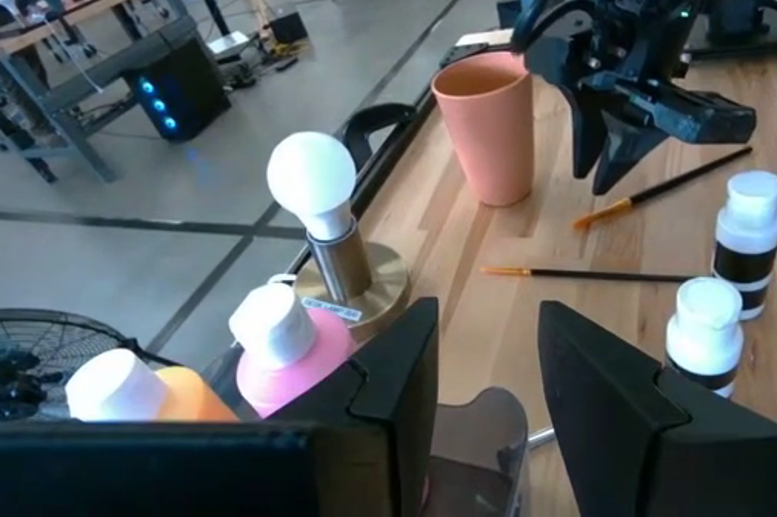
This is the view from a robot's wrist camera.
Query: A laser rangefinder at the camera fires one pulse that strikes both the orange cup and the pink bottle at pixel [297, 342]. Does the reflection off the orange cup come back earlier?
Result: no
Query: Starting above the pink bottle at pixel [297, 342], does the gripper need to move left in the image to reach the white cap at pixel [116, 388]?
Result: yes
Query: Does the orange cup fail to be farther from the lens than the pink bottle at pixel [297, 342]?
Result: no
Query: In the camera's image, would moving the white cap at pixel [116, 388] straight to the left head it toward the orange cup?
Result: no
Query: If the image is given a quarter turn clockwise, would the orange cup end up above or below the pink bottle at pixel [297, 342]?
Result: below
